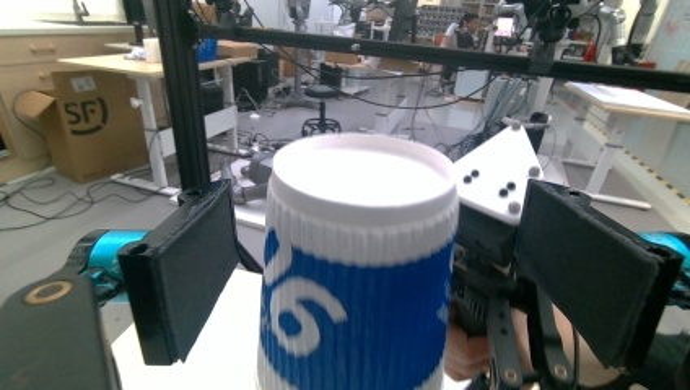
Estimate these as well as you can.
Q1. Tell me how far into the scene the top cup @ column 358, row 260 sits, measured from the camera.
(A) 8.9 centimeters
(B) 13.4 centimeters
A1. A

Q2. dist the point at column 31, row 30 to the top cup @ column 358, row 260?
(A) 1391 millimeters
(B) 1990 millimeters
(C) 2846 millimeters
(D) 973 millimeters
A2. C

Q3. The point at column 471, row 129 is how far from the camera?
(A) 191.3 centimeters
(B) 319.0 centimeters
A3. B

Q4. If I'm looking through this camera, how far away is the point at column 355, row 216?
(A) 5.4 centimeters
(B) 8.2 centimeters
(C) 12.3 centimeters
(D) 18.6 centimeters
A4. B

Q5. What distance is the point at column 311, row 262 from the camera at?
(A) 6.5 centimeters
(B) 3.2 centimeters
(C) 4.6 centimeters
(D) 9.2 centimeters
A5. D

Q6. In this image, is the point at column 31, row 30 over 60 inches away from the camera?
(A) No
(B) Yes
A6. B

